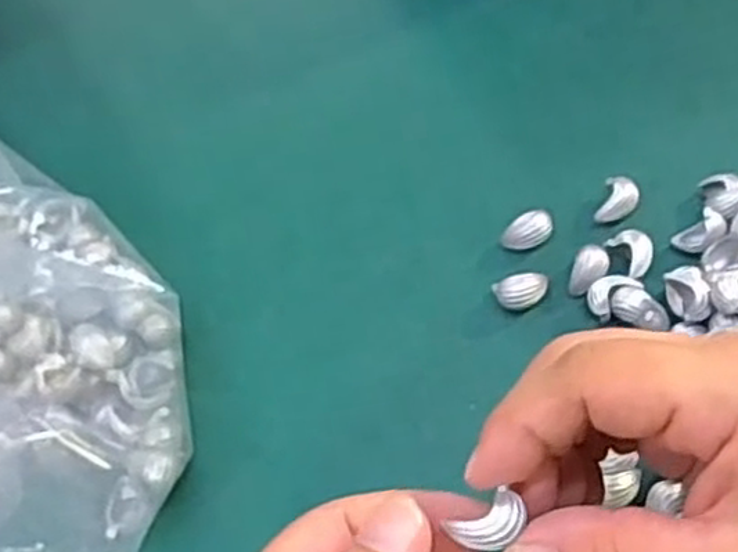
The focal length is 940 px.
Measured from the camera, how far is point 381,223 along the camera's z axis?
1.221 ft

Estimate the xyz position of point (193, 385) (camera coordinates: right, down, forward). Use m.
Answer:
(-0.061, 0.040, 0.350)

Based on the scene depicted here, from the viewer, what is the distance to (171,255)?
1.229 feet

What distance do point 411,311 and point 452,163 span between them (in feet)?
0.217

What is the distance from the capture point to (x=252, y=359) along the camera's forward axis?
0.352 m

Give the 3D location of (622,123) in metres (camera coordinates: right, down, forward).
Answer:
(0.103, -0.061, 0.375)

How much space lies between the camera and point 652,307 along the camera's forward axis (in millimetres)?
321

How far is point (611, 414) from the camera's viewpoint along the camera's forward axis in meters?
0.202

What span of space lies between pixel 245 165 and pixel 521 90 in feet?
0.383

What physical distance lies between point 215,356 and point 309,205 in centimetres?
7.2

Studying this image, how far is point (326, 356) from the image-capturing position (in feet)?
1.142

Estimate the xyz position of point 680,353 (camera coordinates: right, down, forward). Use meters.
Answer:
(0.069, 0.017, 0.201)

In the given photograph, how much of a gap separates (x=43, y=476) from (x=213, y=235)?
111 millimetres

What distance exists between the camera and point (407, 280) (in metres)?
0.359

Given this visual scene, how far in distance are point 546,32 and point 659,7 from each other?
5.0cm

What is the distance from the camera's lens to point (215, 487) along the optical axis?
0.330 m

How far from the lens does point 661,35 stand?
39.5cm

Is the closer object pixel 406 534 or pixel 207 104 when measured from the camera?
pixel 406 534

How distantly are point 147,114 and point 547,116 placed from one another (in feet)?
0.555
